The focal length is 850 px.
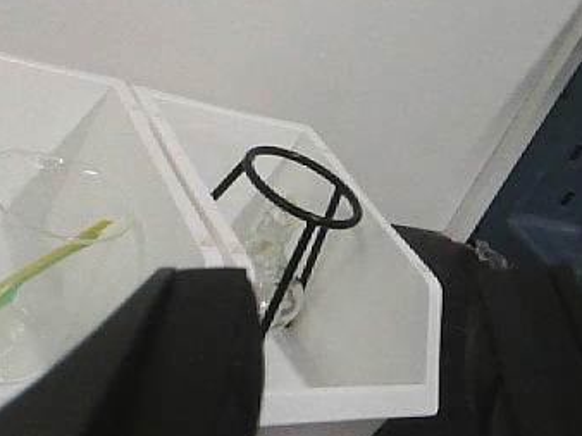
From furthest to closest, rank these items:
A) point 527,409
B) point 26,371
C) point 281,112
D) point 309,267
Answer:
point 281,112 → point 309,267 → point 26,371 → point 527,409

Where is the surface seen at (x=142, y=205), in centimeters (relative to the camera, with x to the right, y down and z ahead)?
(-8.2, -0.7, 48.0)

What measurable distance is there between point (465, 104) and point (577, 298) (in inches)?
28.55

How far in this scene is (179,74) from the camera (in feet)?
2.164

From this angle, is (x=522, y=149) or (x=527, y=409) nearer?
(x=527, y=409)

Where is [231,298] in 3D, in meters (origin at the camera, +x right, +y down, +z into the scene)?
(-0.008, 0.011, 0.115)

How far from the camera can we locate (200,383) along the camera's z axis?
98 mm

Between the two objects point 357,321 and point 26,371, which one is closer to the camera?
point 26,371

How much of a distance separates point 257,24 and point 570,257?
446 millimetres

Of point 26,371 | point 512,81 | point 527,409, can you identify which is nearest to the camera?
point 527,409

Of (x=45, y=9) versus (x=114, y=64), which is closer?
(x=45, y=9)

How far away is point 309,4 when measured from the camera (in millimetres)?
667

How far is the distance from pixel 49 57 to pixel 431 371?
1.108 ft

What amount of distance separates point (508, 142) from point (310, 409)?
494 mm

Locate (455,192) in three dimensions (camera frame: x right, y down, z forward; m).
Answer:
(0.173, -0.026, 0.894)

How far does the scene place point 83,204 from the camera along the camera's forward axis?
47.7cm

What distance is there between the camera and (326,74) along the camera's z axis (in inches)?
28.39

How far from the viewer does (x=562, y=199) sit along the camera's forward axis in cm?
93.6

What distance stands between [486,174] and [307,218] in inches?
17.67

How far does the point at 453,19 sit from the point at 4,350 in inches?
18.46

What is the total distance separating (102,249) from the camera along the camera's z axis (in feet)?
1.575

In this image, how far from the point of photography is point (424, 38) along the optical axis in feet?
2.430

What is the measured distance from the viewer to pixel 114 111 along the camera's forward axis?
543 millimetres
